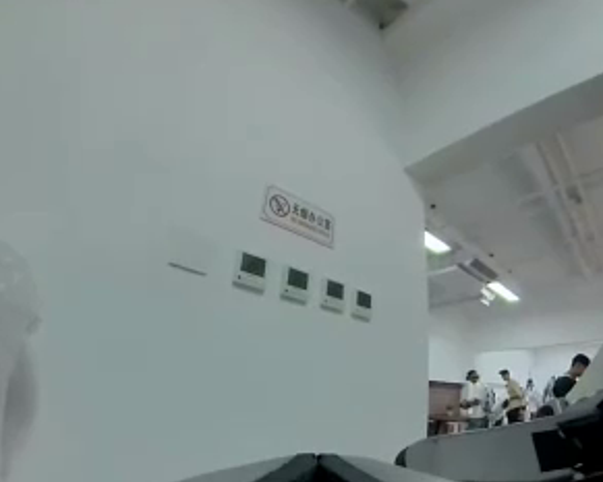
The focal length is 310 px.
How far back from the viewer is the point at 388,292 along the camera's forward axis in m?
1.02

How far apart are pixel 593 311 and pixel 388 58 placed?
5852 millimetres

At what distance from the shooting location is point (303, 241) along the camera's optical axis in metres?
0.87

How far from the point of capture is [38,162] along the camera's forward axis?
53.2 cm

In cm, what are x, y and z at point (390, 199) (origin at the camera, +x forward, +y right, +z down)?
(121.4, 34.6, -16.9)

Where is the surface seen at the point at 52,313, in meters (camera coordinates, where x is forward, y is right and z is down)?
(0.467, -0.445, 0.110)

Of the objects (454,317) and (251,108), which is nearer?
(251,108)

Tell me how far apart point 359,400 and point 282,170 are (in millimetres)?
702

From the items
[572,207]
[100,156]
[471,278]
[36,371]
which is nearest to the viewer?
[36,371]

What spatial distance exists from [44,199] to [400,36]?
2024mm

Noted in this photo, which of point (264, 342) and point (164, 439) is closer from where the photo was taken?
point (164, 439)

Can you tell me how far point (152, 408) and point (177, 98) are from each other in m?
0.74

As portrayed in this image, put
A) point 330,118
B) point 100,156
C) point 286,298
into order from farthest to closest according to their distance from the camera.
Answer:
point 330,118
point 286,298
point 100,156

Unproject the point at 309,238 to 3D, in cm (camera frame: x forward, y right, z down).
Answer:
(88.7, 2.3, -0.7)

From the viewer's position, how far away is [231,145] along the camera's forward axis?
2.732 feet

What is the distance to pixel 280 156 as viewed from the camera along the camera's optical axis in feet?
3.06

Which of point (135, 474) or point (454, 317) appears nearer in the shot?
point (135, 474)

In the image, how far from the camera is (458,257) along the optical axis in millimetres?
4050

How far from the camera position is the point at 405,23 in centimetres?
177.7

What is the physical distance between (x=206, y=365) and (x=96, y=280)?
275 mm

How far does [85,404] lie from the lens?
17.40 inches

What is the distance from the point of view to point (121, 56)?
72.1 cm

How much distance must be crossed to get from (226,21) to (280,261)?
2.856 ft
